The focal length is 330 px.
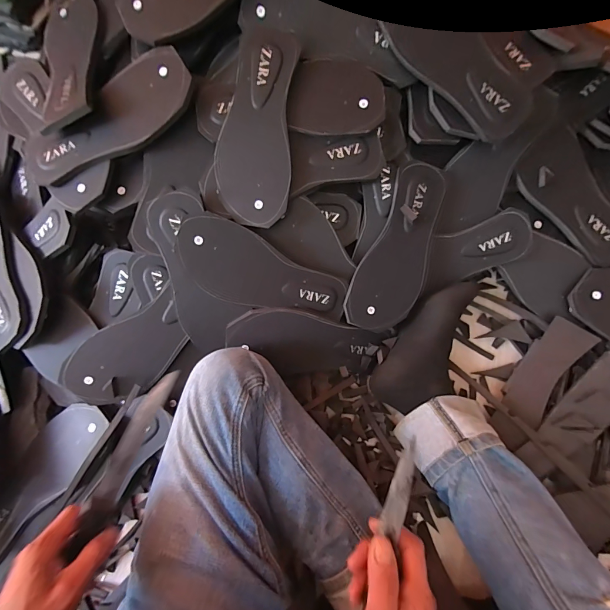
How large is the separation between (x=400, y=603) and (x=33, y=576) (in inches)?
11.89

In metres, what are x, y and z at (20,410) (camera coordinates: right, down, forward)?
(-0.417, 0.155, 0.489)

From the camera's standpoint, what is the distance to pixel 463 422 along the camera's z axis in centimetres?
42.6

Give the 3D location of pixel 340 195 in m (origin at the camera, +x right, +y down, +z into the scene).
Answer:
(0.054, -0.165, 0.503)

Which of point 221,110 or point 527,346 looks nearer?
point 221,110

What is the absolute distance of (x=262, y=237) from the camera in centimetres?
45.8

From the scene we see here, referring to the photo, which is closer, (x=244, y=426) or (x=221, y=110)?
(x=244, y=426)

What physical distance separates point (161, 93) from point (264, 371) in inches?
15.22

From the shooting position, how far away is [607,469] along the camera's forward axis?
46.1cm

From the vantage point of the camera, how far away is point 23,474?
1.548 feet

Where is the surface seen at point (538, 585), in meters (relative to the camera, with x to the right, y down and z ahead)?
(0.234, 0.282, 0.335)

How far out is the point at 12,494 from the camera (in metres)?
0.466

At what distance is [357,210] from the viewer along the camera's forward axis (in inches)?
19.80

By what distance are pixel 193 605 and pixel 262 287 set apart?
358mm

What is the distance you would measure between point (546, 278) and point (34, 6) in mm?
1075

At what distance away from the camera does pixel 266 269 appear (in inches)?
18.28

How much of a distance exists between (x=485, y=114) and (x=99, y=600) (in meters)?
0.828

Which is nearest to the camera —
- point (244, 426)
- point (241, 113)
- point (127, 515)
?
point (244, 426)

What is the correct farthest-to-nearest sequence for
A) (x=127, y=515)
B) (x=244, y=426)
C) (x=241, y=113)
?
(x=127, y=515)
(x=241, y=113)
(x=244, y=426)

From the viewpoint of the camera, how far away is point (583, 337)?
1.552ft

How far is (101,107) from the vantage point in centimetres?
43.8

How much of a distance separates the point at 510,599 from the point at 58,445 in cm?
58.7
